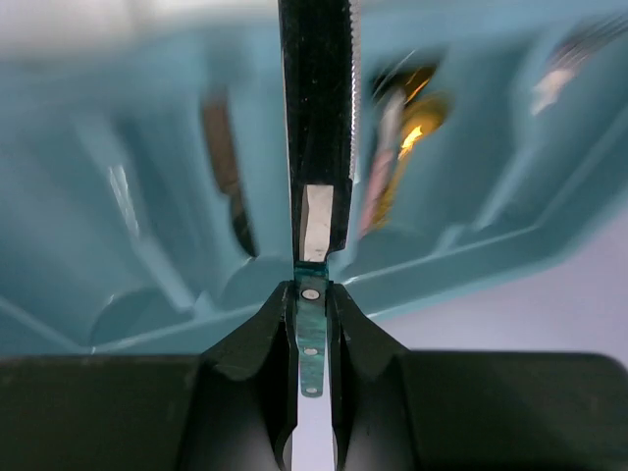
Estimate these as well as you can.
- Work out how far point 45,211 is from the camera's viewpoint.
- Its depth is about 25.0 centimeters.
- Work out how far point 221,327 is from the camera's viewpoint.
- Its depth is about 34.7 centimeters.
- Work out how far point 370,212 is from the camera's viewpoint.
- Its depth is about 35.2 centimeters.
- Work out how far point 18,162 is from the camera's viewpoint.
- Its depth is about 21.7 centimeters.
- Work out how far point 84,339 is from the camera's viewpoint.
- Its depth is about 32.3 centimeters.
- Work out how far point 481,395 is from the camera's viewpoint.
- Its depth is about 3.2 centimeters.
